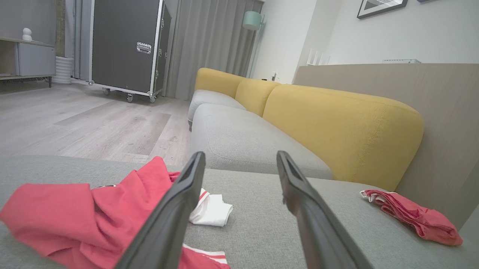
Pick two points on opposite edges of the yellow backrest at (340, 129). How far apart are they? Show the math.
Actual size ≈ 39.9 cm
Opposite edges: (332, 172), (349, 92)
Size in the image = √((349 - 332)² + (172 - 92)²) = 82 px
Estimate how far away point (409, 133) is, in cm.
70.9
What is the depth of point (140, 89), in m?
2.25
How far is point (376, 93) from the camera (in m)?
1.01
